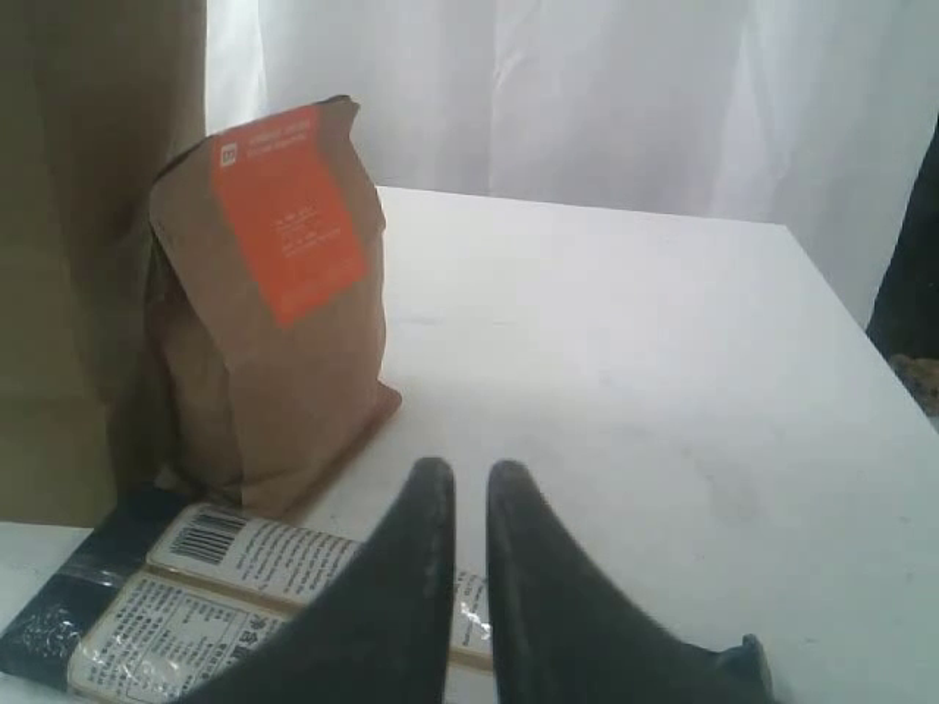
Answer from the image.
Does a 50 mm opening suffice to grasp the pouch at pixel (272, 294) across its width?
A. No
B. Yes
A.

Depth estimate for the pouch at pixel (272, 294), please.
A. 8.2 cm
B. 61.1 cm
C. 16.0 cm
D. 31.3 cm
D.

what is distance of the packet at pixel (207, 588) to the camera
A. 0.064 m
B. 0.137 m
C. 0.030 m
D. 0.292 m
D.

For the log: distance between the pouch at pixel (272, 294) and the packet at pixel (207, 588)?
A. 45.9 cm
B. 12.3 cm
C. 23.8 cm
B.

